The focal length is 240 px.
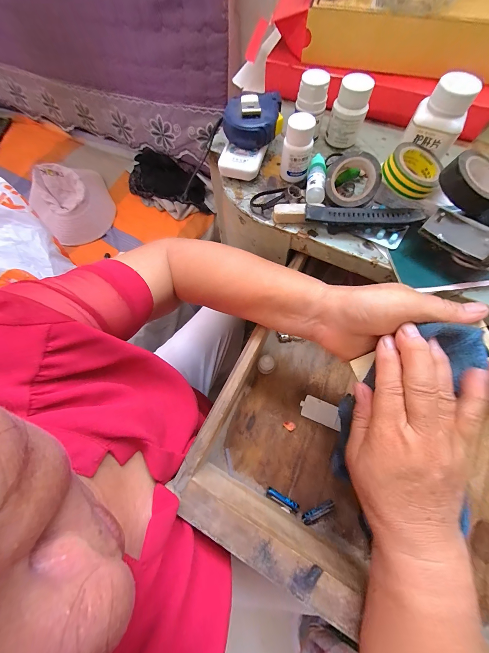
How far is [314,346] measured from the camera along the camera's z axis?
0.36 metres

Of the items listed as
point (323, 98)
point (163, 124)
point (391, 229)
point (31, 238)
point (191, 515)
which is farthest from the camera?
point (163, 124)

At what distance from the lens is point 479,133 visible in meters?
0.31

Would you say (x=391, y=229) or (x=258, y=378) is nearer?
(x=391, y=229)

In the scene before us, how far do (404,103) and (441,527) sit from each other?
0.46 m

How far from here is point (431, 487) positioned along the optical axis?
166 millimetres

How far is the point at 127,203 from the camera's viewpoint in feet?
2.67

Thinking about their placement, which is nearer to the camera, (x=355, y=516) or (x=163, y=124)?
(x=355, y=516)

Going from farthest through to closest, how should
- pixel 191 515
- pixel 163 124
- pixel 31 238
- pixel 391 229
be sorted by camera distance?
pixel 163 124
pixel 31 238
pixel 391 229
pixel 191 515

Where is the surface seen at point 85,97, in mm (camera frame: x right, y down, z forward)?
(-481, -695, 732)

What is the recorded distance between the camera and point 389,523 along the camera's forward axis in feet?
0.57

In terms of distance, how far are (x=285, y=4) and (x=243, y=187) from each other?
26.0 centimetres

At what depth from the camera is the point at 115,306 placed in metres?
0.24

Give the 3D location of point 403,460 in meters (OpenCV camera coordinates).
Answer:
(0.111, 0.093, 0.168)

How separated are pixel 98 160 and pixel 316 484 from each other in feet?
3.75

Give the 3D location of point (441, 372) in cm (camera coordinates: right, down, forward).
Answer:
(14.8, 3.4, 18.2)

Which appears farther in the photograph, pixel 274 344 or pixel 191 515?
pixel 274 344

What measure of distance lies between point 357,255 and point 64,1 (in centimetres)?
98.1

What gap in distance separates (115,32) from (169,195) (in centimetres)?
34.9

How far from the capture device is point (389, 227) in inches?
10.04

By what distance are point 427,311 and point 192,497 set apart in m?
0.26

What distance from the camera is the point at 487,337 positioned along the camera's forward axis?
183 mm

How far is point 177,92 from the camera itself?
0.63 meters
